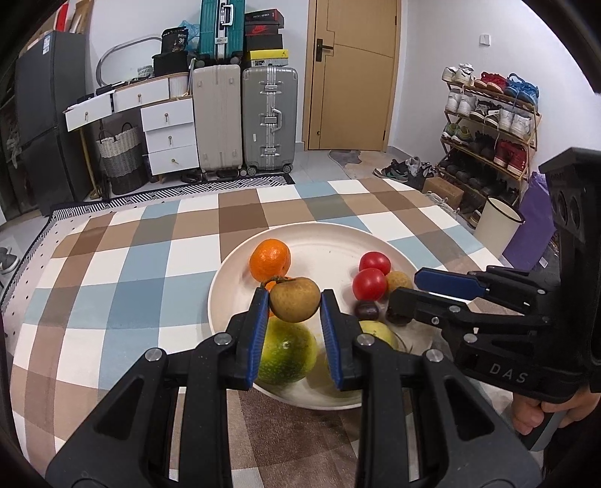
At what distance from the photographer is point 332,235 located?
262 mm

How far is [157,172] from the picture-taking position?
131.4 cm

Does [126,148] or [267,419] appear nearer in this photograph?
[267,419]

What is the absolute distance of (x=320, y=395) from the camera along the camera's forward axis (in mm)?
132

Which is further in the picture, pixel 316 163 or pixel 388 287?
pixel 316 163

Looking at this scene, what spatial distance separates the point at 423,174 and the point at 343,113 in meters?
0.912

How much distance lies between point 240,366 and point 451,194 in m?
1.445

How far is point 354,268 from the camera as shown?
9.41 inches

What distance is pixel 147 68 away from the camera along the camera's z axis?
102.9 cm

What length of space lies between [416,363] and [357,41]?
2.293m

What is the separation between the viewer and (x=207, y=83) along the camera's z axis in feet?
3.502

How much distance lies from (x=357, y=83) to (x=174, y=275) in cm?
218.1

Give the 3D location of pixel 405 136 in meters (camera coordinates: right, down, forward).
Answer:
(1.110, -0.983, 1.962)

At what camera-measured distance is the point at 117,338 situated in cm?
15.3

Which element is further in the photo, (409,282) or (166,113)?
(166,113)

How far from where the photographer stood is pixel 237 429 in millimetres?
113

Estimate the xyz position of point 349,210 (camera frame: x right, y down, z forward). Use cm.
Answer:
(8.4, -3.8, 34.2)
